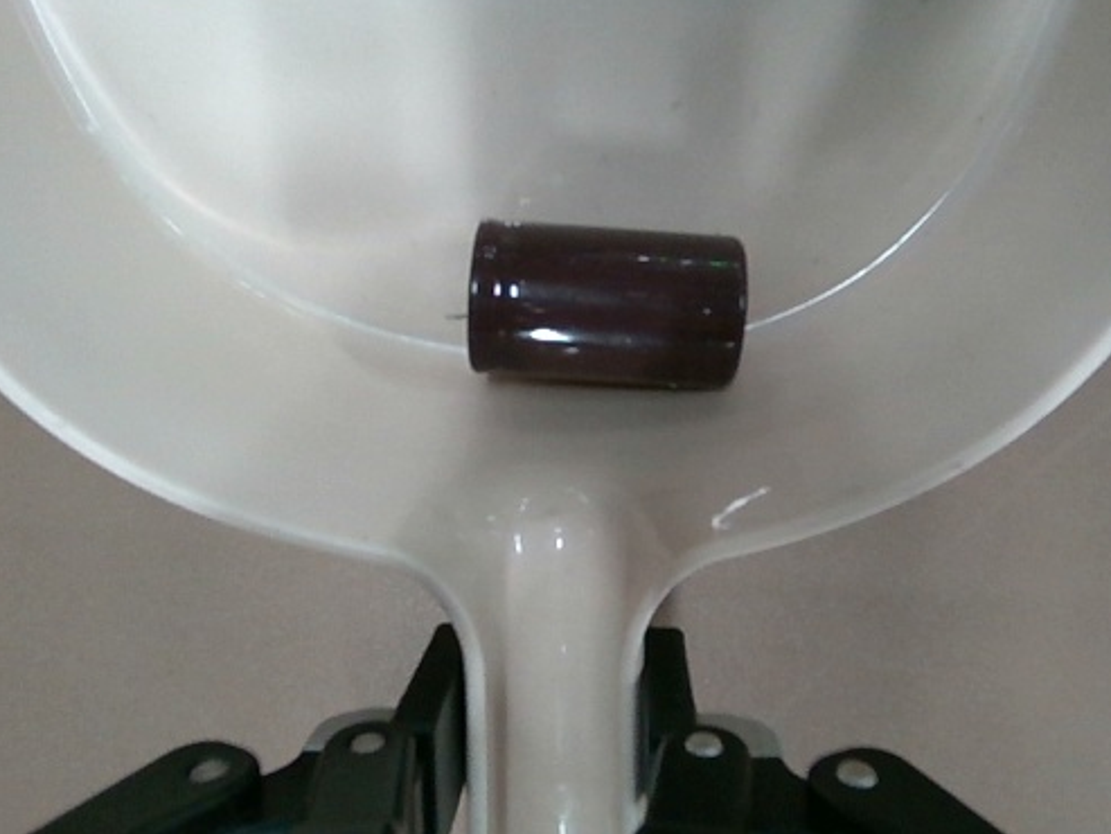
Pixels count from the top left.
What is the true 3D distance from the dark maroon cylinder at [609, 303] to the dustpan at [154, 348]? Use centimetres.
8.2 centimeters
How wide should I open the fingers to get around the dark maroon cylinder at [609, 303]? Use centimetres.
3.0 centimeters
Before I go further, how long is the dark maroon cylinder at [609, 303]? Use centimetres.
5.1 centimeters
